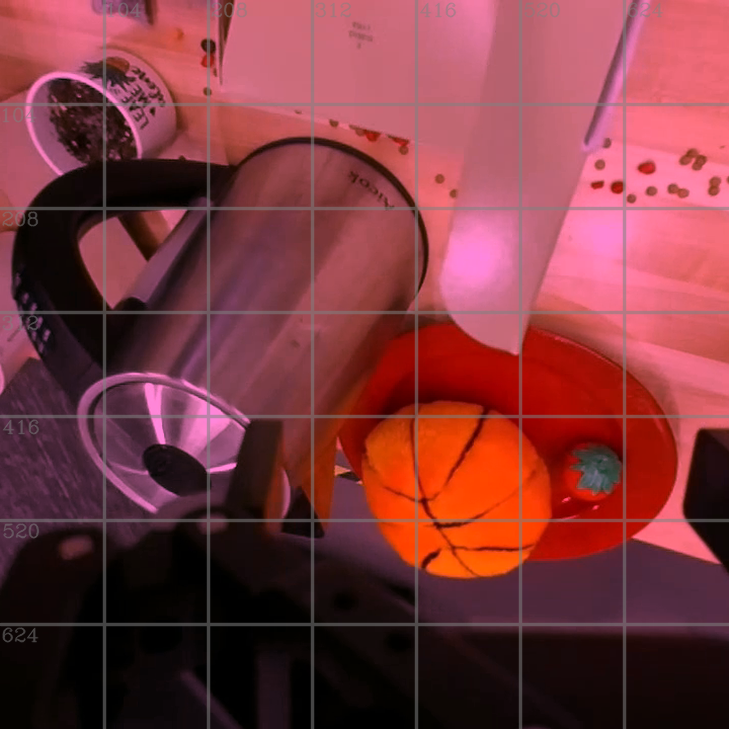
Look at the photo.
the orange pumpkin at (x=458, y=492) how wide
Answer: 5.4 in
